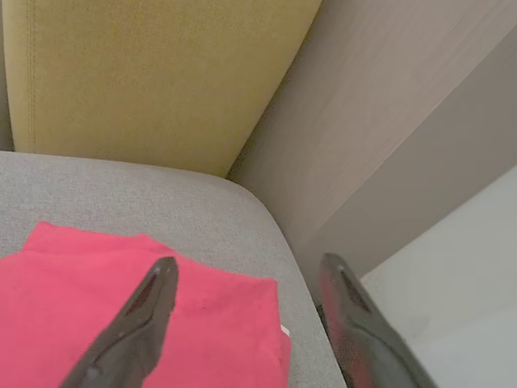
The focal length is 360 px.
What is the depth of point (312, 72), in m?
0.419
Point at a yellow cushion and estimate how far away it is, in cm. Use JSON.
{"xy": [153, 40], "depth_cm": 34.5}
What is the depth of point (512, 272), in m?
0.407
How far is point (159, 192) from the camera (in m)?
0.379
